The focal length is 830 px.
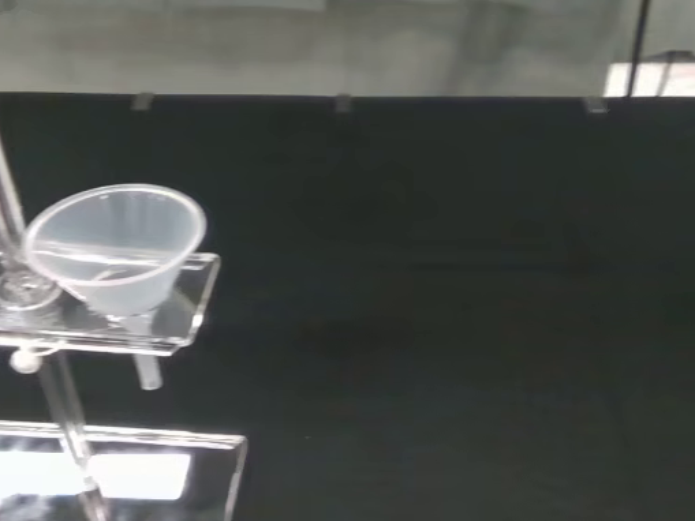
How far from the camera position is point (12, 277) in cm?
45.0

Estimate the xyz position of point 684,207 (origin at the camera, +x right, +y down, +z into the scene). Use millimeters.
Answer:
(332, -52, 835)

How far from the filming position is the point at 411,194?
85.3 centimetres

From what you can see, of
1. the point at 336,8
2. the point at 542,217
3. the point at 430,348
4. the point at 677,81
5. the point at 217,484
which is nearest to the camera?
the point at 217,484

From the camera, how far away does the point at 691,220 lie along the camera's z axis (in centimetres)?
81.8

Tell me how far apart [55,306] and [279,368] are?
0.811 ft

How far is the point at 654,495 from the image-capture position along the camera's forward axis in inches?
22.18

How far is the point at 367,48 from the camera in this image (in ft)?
3.581

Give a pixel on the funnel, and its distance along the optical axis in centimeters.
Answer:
[114,246], 45.9 centimeters

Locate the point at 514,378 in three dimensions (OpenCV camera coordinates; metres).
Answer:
(0.129, 0.091, 0.649)

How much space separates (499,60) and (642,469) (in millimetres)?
677

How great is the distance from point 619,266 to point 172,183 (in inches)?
17.66

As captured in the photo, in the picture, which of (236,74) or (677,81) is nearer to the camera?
(236,74)

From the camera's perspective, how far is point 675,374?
2.146 ft

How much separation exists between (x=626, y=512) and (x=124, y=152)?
62.9 cm

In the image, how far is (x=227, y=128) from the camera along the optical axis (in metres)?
0.962

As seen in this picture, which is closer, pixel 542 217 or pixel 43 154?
pixel 542 217

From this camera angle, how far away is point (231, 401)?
627mm
